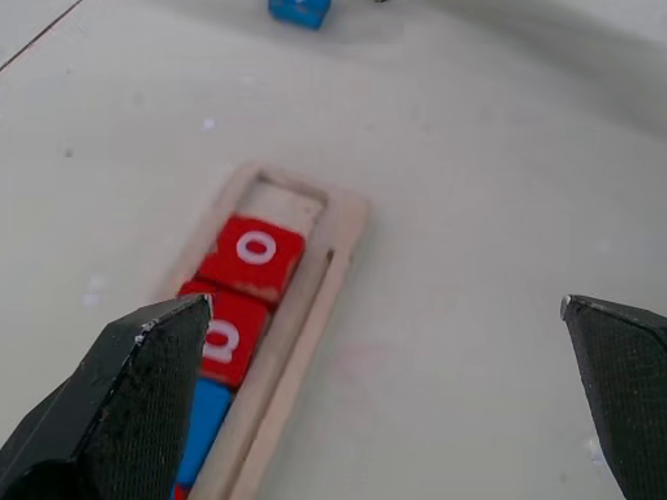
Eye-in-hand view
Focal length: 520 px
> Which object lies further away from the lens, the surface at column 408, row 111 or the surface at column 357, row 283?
the surface at column 408, row 111
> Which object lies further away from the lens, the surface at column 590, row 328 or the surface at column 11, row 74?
the surface at column 11, row 74
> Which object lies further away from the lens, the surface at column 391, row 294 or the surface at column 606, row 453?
the surface at column 391, row 294
